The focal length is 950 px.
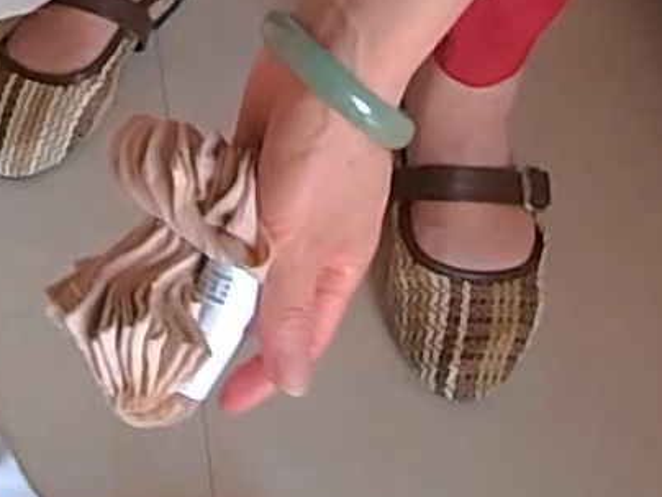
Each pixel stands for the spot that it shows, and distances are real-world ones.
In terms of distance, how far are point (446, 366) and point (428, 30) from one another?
27.4 centimetres

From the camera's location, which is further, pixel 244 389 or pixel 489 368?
pixel 489 368

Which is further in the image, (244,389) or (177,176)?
(244,389)

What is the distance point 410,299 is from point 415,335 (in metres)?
0.02

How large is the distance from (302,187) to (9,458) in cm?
27.3

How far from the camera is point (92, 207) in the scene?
2.052ft

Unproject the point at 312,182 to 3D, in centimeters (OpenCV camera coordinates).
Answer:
(-0.7, -2.3, 33.1)

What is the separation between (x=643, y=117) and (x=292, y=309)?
1.486ft

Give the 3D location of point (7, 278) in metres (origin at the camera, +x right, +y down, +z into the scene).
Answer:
(-0.208, 0.019, 0.587)

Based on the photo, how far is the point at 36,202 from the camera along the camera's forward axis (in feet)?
2.04

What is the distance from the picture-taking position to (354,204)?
0.34 meters

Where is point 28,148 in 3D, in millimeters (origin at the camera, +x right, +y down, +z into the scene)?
(-201, -67, 613)

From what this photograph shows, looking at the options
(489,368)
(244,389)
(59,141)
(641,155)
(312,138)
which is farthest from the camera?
(641,155)

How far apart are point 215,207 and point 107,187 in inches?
12.50

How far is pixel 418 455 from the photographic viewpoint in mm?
601

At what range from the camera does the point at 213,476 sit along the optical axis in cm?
52.9

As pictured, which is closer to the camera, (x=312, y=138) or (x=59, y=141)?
(x=312, y=138)

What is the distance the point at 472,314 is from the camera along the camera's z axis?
1.852 ft

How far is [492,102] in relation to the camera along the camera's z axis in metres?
0.58

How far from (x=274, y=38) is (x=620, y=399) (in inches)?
16.97

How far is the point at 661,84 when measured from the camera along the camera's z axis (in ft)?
2.39

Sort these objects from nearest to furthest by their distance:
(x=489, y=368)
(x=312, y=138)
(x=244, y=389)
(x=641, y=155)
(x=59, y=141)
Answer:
1. (x=312, y=138)
2. (x=244, y=389)
3. (x=489, y=368)
4. (x=59, y=141)
5. (x=641, y=155)

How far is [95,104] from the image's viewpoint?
2.099 feet
